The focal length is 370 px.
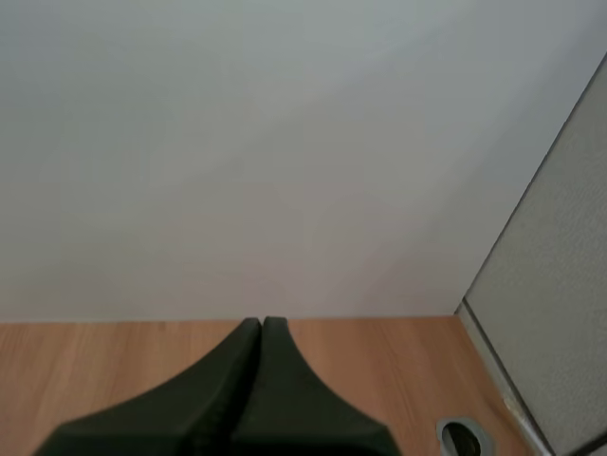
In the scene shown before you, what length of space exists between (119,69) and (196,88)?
74 mm

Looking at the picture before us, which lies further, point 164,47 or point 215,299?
point 215,299

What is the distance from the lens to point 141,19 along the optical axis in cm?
33.4

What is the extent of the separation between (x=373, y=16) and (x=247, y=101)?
151mm

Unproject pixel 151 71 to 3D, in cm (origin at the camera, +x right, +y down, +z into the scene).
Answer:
(-15.4, -15.9, 36.3)

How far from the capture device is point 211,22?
34.2cm

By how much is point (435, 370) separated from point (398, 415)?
109 mm

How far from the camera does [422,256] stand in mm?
589

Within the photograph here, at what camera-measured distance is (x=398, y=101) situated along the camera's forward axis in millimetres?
413

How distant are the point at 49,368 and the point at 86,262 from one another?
6.84 inches

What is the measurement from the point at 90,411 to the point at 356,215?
455 millimetres

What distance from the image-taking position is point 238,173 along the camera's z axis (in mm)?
451

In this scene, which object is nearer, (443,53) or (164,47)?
(164,47)

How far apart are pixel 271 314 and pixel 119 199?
0.318 meters

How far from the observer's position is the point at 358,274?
1.971 ft

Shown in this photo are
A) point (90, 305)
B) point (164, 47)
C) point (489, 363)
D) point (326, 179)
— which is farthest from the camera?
point (489, 363)

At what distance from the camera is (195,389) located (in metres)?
0.066

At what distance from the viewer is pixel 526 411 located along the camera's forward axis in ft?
1.740

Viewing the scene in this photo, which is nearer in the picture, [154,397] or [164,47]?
[154,397]

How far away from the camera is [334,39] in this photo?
0.364 metres

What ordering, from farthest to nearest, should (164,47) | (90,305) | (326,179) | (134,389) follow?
(90,305), (134,389), (326,179), (164,47)

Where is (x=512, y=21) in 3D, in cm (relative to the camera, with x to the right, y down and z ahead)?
(21.1, -21.4, 37.1)

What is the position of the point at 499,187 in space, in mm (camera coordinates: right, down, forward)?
(270, -62, 510)
